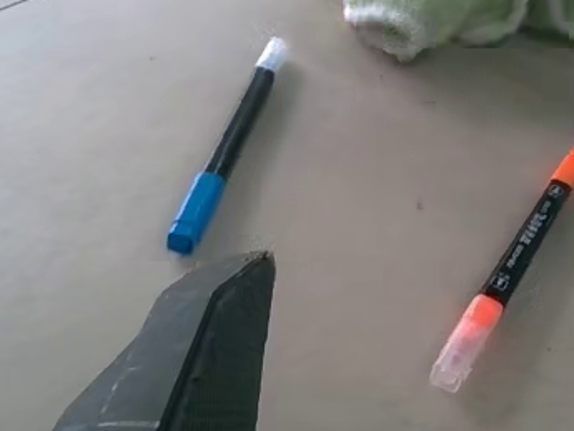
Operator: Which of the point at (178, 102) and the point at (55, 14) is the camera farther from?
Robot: the point at (55, 14)
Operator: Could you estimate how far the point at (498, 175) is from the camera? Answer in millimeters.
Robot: 259 millimetres
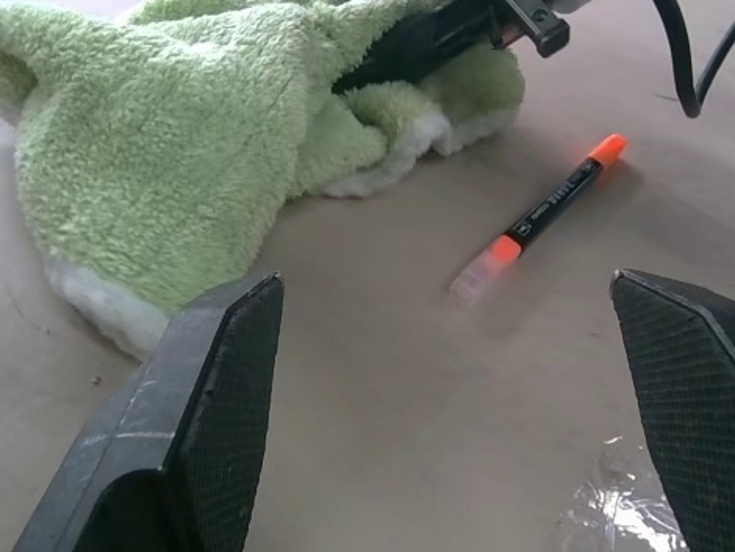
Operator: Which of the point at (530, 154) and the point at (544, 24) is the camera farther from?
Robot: the point at (530, 154)
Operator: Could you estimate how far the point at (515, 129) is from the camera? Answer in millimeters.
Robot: 281 millimetres
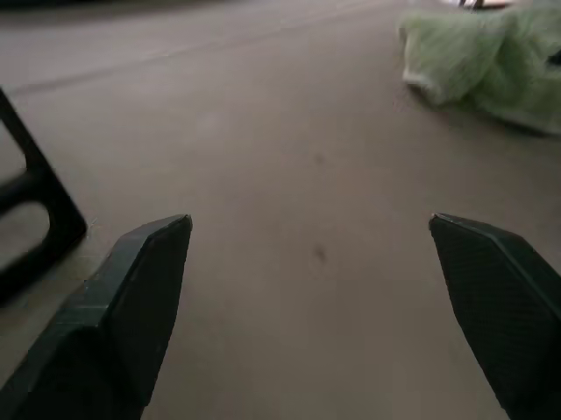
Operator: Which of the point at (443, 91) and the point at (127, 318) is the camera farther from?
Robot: the point at (443, 91)
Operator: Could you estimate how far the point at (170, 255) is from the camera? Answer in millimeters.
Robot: 81 millimetres
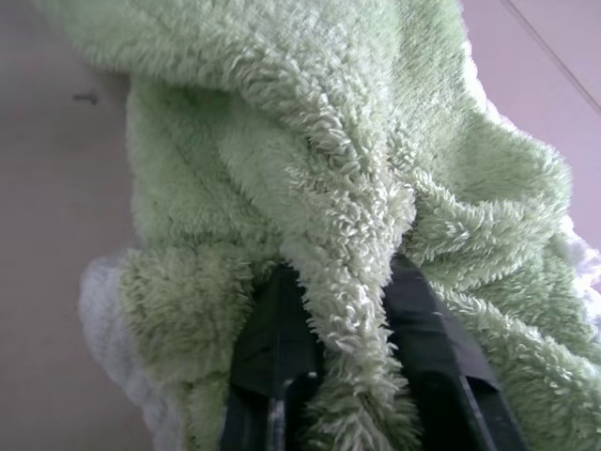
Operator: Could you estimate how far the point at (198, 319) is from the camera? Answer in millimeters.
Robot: 72 millimetres
